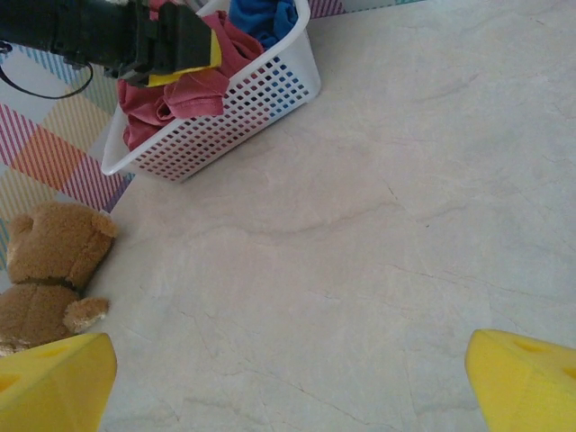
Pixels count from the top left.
The left/right gap between the gripper fingers and the red cloth @ (196, 94) measures 3.7 inches left.
Right now, the basket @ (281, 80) is 14.5 inches from the gripper tips.
The forward offset of the red cloth @ (196, 94) from the gripper's fingertips along the gripper's pointing direction is 12.7 inches.
